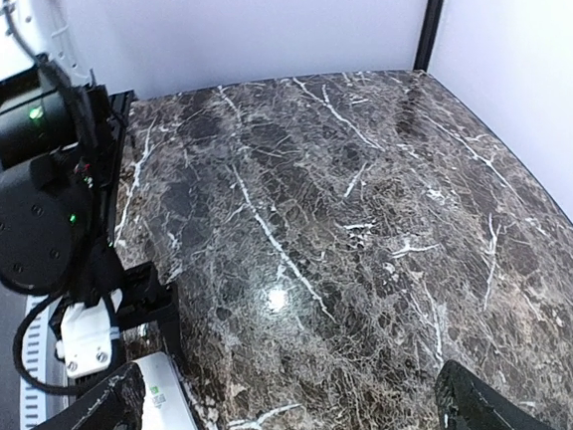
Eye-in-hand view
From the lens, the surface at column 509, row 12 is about 0.500 m away.
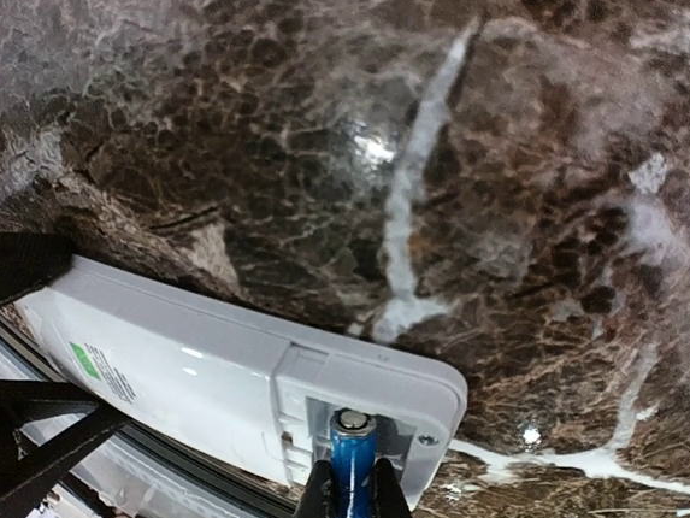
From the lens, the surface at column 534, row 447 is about 0.085 m away.
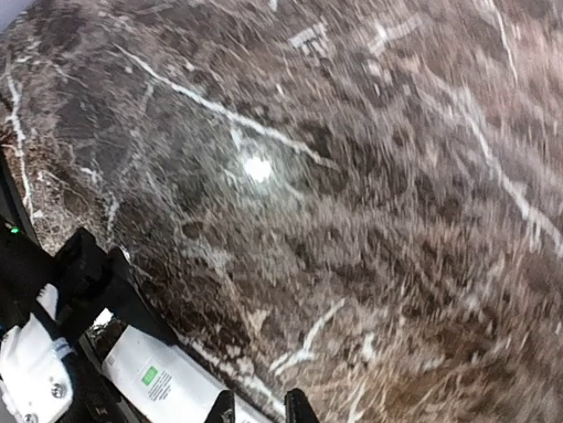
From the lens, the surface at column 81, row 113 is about 0.343 m away.
